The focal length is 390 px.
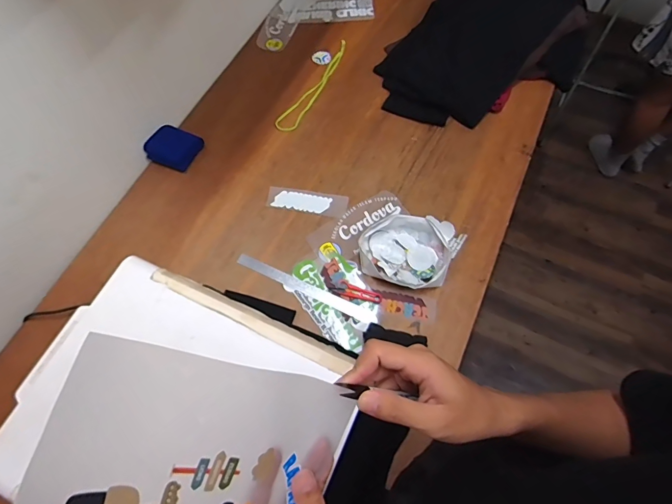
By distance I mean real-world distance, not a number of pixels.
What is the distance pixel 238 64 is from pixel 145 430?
1.165 meters

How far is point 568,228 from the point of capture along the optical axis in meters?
1.797

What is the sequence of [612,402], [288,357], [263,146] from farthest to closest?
[263,146], [288,357], [612,402]

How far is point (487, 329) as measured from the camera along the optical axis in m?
1.610

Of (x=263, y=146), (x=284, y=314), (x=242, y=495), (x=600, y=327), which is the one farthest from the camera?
(x=600, y=327)

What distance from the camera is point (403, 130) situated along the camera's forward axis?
1.072 metres

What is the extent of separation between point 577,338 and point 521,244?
44.2 centimetres

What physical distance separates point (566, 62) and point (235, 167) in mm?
1050

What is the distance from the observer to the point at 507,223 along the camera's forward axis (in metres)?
0.929

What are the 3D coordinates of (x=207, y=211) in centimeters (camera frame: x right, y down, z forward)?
(-32.5, -10.3, 99.2)

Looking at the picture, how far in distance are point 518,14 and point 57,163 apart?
1214mm

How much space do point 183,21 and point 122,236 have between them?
556mm

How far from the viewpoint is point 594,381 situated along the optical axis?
5.020 feet

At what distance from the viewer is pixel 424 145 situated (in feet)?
3.421

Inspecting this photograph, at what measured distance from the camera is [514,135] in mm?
1036

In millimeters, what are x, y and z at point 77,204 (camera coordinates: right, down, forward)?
(-617, -113, 939)

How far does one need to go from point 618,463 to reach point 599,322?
1498 mm

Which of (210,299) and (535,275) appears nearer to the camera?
(210,299)

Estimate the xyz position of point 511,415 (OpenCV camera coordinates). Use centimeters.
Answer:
(14.6, 13.6, 32.6)

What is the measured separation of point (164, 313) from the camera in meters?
0.684

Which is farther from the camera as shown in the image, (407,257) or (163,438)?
(407,257)

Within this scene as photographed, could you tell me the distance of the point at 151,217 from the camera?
39.25 inches

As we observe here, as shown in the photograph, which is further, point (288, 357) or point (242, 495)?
point (288, 357)
